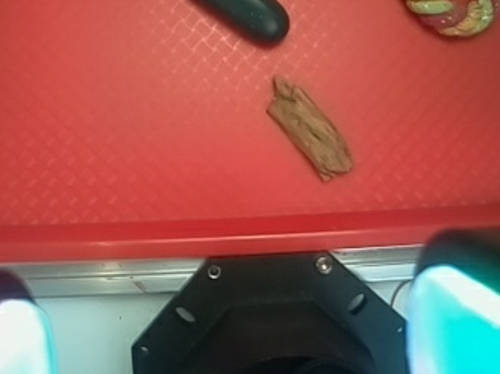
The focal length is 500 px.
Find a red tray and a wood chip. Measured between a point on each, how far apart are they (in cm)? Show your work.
Red tray: pixel (3, 196), depth ≈ 28.3 cm
Wood chip: pixel (309, 129), depth ≈ 27.7 cm
Gap in the image plane ≈ 17.8 cm
Depth gap = 28.3 - 27.7 = 0.6 cm
Distance = sqrt(gap in the image plane^2 + depth gap^2) = sqrt(17.8^2 + 0.6^2) = 17.8 cm
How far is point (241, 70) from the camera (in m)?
0.287
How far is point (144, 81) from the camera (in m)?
0.286
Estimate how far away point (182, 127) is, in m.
0.284
